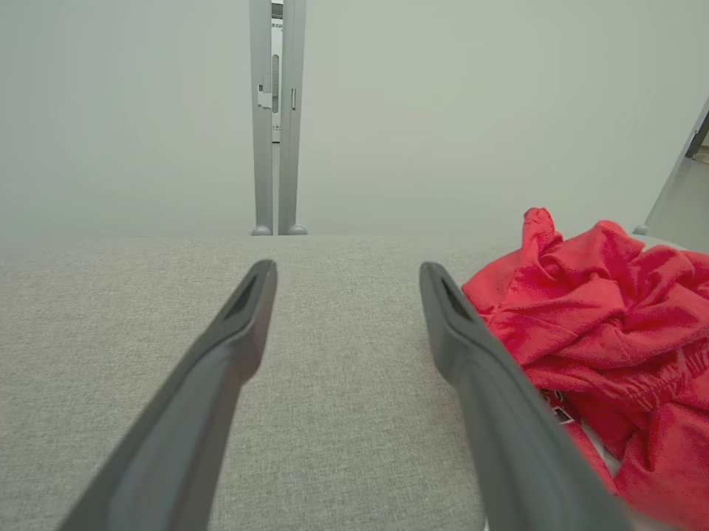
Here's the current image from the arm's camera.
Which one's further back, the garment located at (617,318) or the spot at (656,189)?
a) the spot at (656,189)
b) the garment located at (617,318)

a

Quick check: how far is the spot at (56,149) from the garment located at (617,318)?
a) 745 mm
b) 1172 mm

a

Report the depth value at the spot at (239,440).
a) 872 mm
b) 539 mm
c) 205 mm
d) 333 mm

c

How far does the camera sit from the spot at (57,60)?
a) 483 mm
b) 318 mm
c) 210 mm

a

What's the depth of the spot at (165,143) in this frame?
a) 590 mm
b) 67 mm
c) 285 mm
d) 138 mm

a

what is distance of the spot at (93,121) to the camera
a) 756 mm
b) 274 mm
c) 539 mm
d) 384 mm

c

